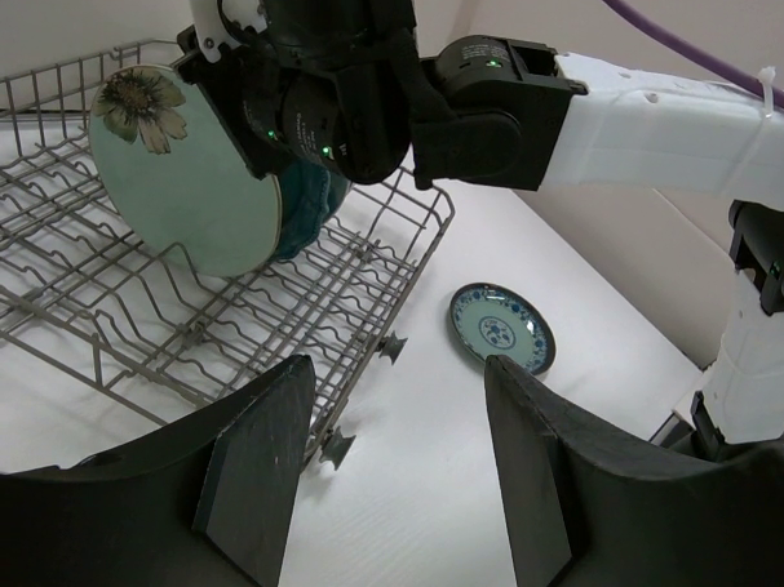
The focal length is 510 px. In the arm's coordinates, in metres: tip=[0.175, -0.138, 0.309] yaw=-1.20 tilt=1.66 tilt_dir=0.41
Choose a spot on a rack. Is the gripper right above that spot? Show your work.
Rack: pixel (145, 329)
Where the gripper would land: below the picture
Offset right in the picture ~ -0.143 m
Offset up in the picture ~ 0.218 m
Picture right, in the arm's axes = (cos(yaw), sin(yaw)) = (cos(-1.20), sin(-1.20)) = (0.362, -0.932)
Picture up, in the arm's axes = (-sin(yaw), cos(yaw)) = (0.932, 0.362)
Move = offset right * picture right + offset up * picture up = -0.143 * (0.362, -0.932) + 0.218 * (0.932, 0.362) = (0.151, 0.212) m
Target = tip + move = (0.175, -0.138) + (0.151, 0.212) = (0.326, 0.074) m
Distance to move = sqrt(0.151**2 + 0.212**2) = 0.260 m
Lined up (within 0.02 m)? 0.260 >= 0.02, so no
